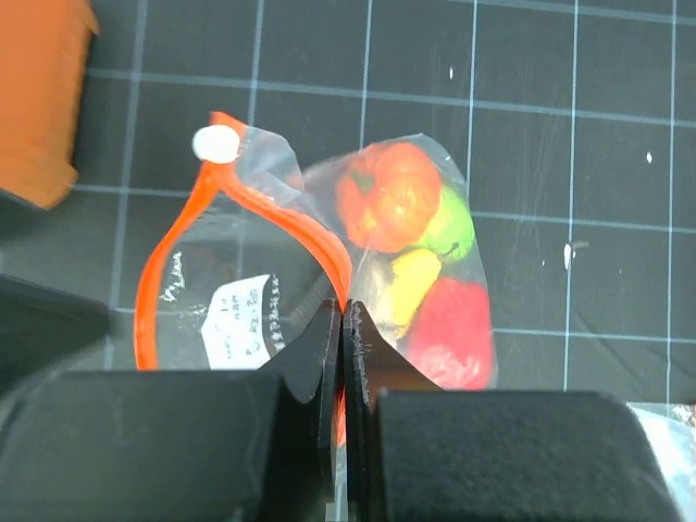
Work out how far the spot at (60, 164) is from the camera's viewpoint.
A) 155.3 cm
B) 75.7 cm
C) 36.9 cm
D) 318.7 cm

C

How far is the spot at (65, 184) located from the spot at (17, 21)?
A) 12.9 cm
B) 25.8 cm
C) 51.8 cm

A

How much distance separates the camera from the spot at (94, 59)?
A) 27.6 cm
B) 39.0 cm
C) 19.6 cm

B

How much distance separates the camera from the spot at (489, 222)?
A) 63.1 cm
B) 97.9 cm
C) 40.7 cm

C

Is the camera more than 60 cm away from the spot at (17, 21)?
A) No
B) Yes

A

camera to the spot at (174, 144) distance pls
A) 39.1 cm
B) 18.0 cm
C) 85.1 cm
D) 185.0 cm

A

